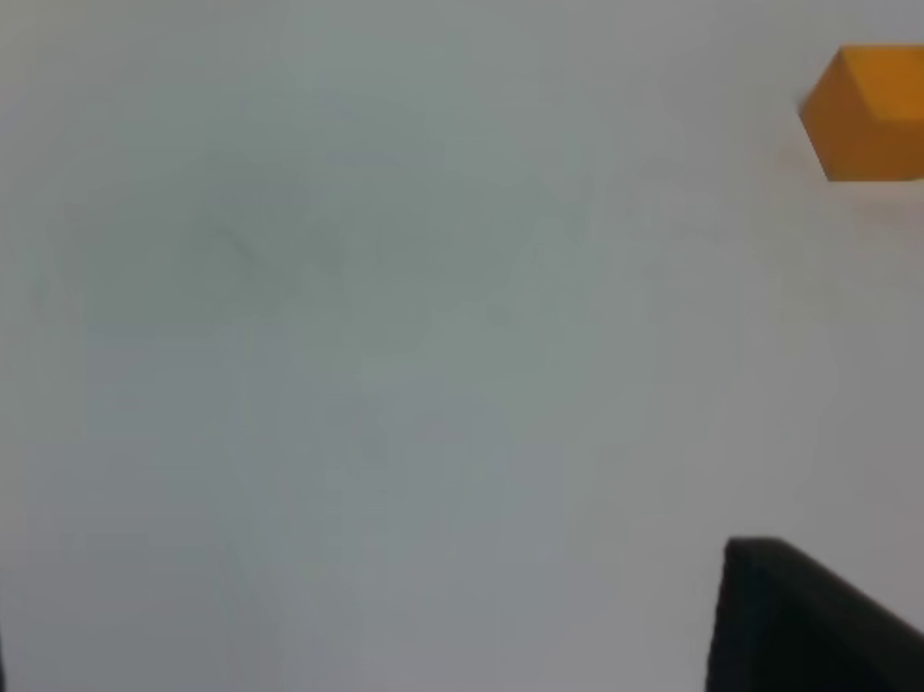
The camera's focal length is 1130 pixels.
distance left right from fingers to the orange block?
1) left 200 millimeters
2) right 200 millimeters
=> 2
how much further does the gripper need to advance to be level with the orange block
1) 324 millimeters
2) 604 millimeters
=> 1
